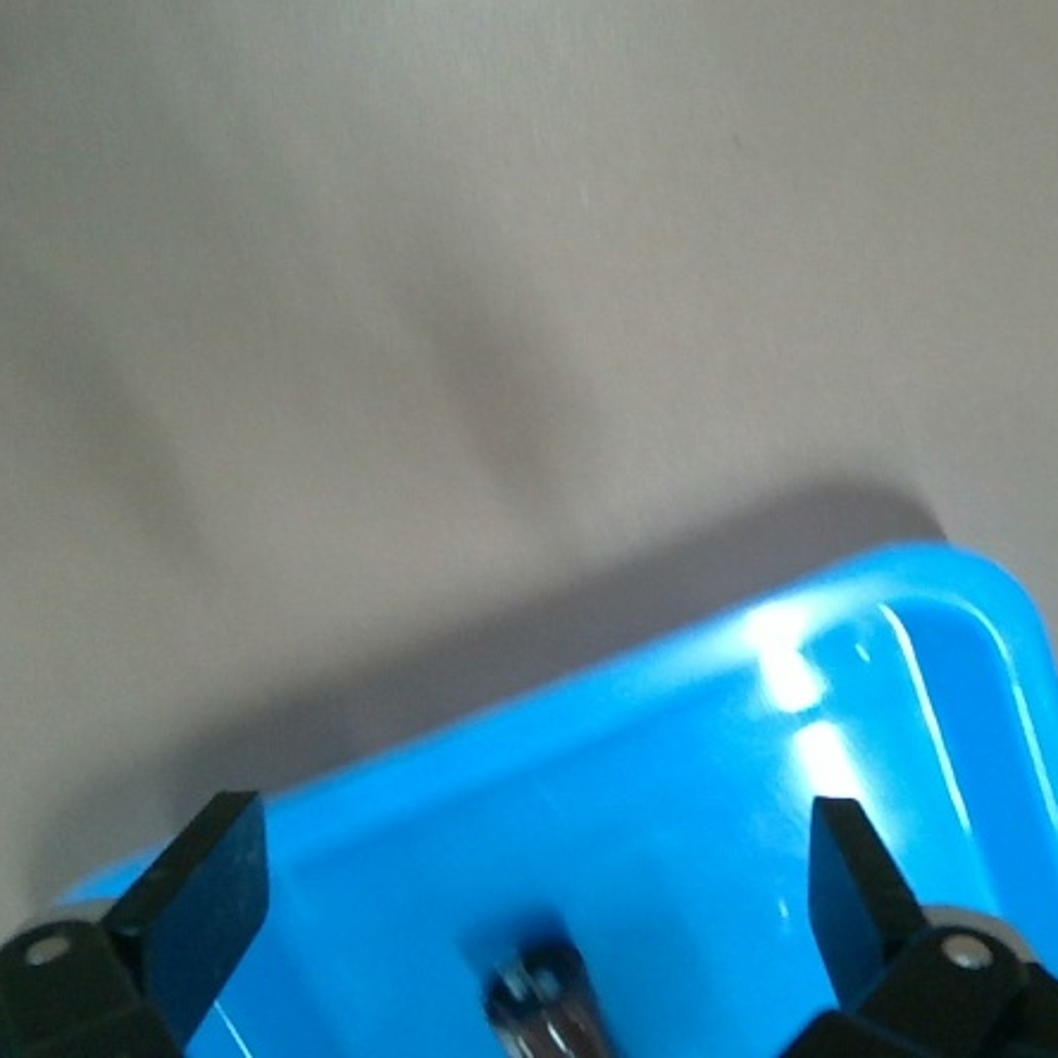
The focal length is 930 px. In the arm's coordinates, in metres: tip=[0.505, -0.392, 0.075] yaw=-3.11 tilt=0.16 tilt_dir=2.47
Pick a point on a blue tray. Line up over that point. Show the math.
Blue tray: at (623, 808)
Spot straight below the gripper: (523, 721)
Offset right in the picture ≈ 0.027 m
Offset up in the picture ≈ -0.042 m
Picture right, in the arm's axes = (cos(yaw), sin(yaw)) = (cos(-3.11), sin(-3.11)) = (-1.000, -0.032)
Picture up, in the arm's axes = (-sin(yaw), cos(yaw)) = (0.032, -1.000)
Move = offset right × picture right + offset up × picture up = 0.027 × (-1.000, -0.032) + (-0.042) × (0.032, -1.000) = (-0.028, 0.041) m
Target = tip + move = (0.505, -0.392) + (-0.028, 0.041) = (0.477, -0.351) m
Distance to move = √((-0.028)² + 0.041²) = 0.050 m
Lined up already (within 0.02 m)? 0.050 ≥ 0.02, so no
